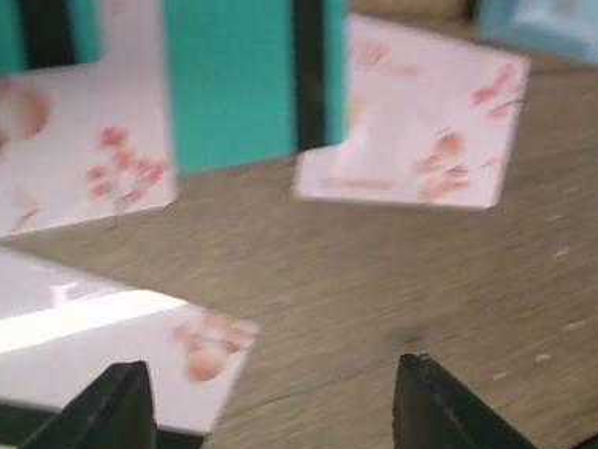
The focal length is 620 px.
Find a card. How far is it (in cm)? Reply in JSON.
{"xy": [435, 102], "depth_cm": 20.0}
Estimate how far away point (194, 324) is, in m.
0.176
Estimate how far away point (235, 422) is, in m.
0.191
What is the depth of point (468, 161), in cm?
21.3
